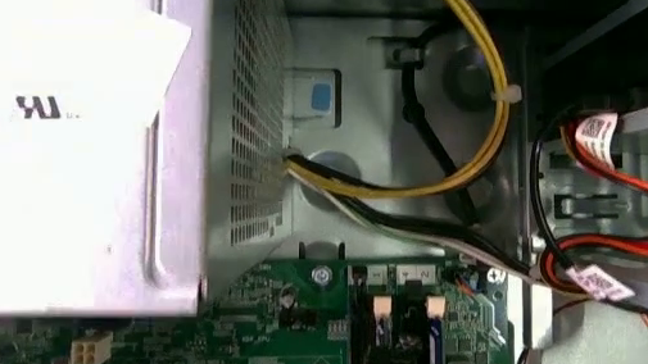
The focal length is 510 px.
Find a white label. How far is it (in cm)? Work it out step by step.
Location: (596, 131)
Endpoints: (593, 157), (598, 114)
Size in the image = sqrt((598 - 593)^2 + (157 - 114)^2) = 43 px
Real size: about 1.4 cm
Depth = focal length * real size / size in the image = 510 * 1.4 / 43 = 16.6 cm
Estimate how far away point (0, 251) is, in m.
0.07
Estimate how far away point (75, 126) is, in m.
0.07
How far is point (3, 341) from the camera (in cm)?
20.4
